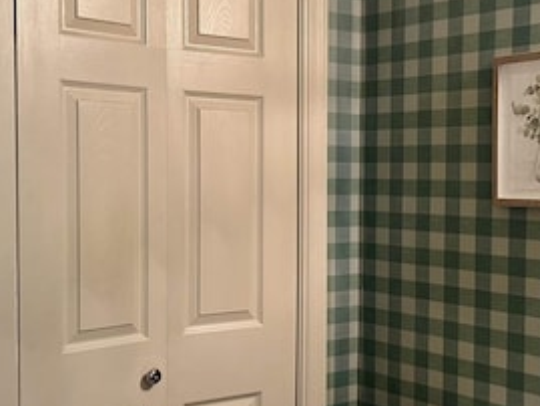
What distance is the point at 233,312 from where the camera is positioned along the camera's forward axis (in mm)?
2209

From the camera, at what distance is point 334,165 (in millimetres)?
2344

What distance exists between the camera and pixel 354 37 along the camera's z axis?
93.3 inches

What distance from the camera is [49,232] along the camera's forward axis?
6.34ft

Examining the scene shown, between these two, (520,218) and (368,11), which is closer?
(520,218)

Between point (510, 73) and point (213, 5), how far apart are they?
72 centimetres

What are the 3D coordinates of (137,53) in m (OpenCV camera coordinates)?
(-0.29, -0.33, 2.03)

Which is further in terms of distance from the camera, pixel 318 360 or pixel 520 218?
pixel 318 360

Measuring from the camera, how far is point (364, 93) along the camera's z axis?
93.7 inches

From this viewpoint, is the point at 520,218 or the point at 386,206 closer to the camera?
the point at 520,218

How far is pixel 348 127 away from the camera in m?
2.36

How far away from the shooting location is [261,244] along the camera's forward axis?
2.24 meters

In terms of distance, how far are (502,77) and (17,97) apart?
41.0 inches

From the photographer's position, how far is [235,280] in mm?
2207

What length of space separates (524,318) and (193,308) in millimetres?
779

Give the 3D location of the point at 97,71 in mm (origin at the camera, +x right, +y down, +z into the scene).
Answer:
(-365, -283, 1980)

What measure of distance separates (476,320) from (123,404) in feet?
2.73

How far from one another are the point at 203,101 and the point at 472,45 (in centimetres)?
65

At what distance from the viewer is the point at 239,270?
221cm

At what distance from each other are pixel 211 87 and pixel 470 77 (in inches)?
24.2

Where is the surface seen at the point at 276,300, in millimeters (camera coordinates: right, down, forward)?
(18, 247, 2266)
